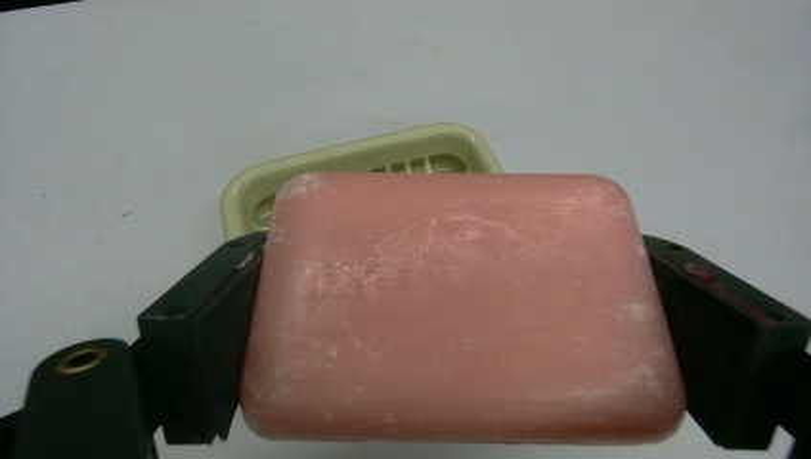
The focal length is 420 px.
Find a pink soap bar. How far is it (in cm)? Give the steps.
Location: (460, 324)
Opposite edges: (254, 304), (660, 310)
Span in the image = √((660 - 254)² + (310 - 304)²) = 406 px
Real span ≈ 7.2 cm
Depth = focal length × real span / span in the image = 420 × 7.2 / 406 = 7.4 cm
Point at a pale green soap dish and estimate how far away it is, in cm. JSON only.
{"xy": [435, 148], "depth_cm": 20.1}
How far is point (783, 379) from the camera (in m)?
0.06
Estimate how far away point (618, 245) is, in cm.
7.7
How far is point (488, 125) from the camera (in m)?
0.24
